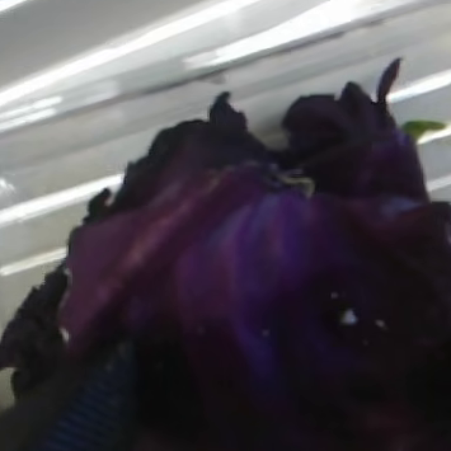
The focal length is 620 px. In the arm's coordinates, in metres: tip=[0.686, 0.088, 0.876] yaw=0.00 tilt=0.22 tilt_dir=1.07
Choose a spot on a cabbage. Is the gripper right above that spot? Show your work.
Cabbage: pixel (294, 291)
Going straight down, the gripper lands at: (296, 380)
Error right in the picture ≈ -0.002 m
Error up in the picture ≈ 0.021 m
Picture right, in the arm's axes = (cos(yaw), sin(yaw)) = (cos(0.00), sin(0.00)) = (1.000, 0.000)
Picture up, in the arm's axes = (-sin(yaw), cos(yaw)) = (0.000, 1.000)
Move = error right × picture right + error up × picture up = -0.002 × (1.000, 0.000) + 0.021 × (0.000, 1.000) = (-0.002, 0.021) m
Goal = tip + move = (0.686, 0.088) + (-0.002, 0.021) = (0.684, 0.109) m
Distance to move = √((-0.002)² + 0.021²) = 0.021 m
Lined up (within 0.02 m)? 0.021 ≥ 0.02, so no
